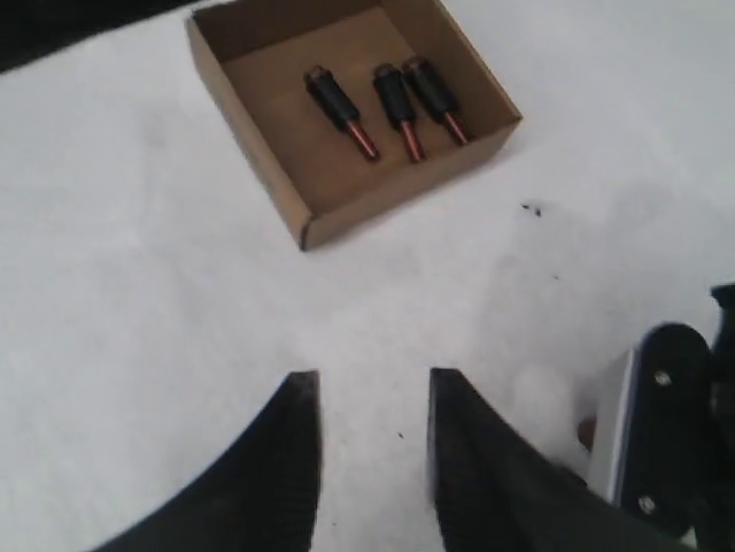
How far is pixel <66, 71> from me, looking through this camera in cm? Leave out the unit.
Answer: 36.4
Determine whether pixel <36, 56> or pixel <15, 427> is closer to the camera.
Answer: pixel <15, 427>
Now find how far pixel <648, 258> is from pixel <66, 71>. (in cm) Leave out the unit.
Answer: 39.5
Tell me the distance between the camera and pixel <598, 357>. (in cm) Leave out the unit.
Answer: 34.9
Camera distance of pixel <571, 363> in cm? Leave out the unit.
Answer: 34.5
Say how far pixel <36, 56> is from pixel <15, 427>. (in cm) Leave out the unit.
Answer: 22.8
How far away from the viewer does pixel <580, 173> sit in cm? Leave out the unit.
Answer: 39.2
